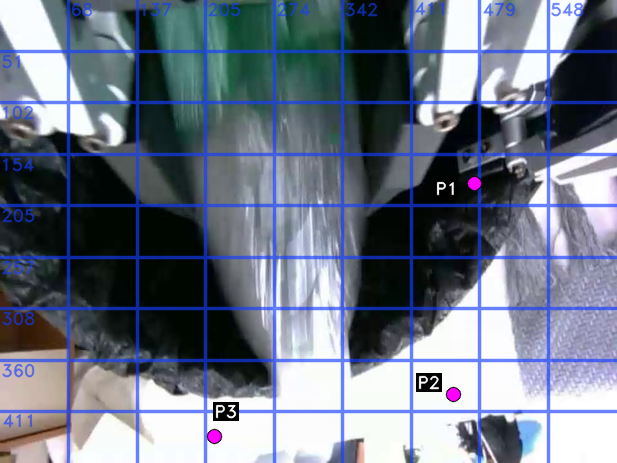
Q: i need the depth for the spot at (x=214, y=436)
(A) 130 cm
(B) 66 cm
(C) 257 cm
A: B
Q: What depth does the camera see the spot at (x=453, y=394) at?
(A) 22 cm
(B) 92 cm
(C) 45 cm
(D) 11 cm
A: C
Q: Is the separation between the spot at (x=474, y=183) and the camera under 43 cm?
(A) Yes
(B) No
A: A
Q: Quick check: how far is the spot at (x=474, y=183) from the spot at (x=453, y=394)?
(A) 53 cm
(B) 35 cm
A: B
